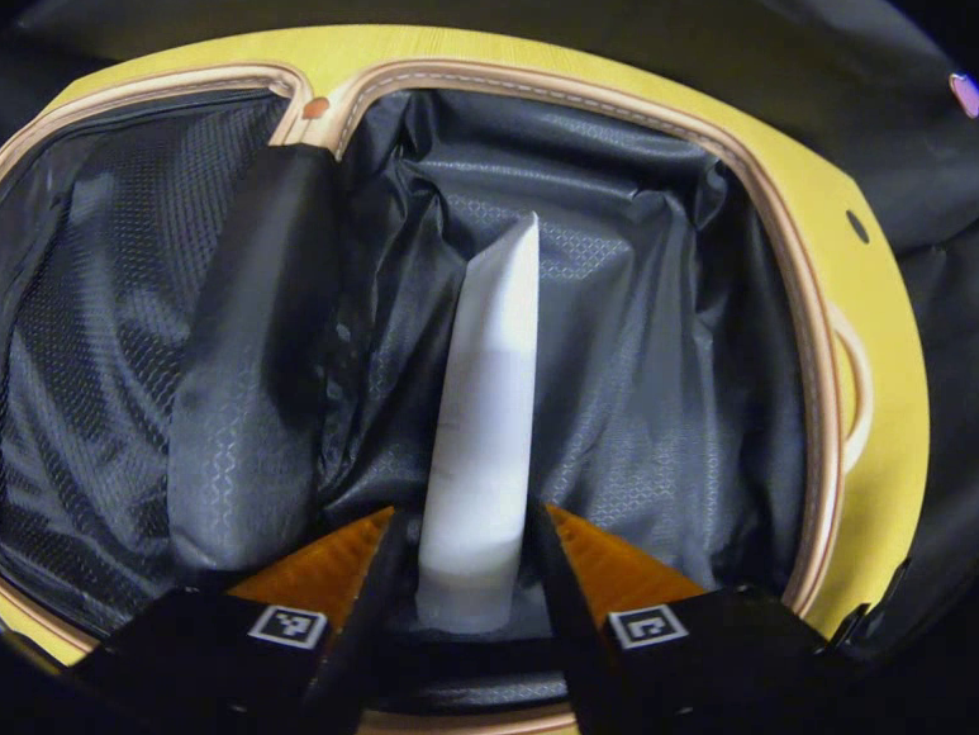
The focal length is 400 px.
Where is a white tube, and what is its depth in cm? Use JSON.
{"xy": [486, 430], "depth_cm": 12.8}
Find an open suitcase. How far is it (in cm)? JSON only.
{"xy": [556, 304], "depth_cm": 18.1}
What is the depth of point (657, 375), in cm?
17.8
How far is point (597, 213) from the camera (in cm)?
20.1
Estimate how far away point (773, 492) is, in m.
0.136
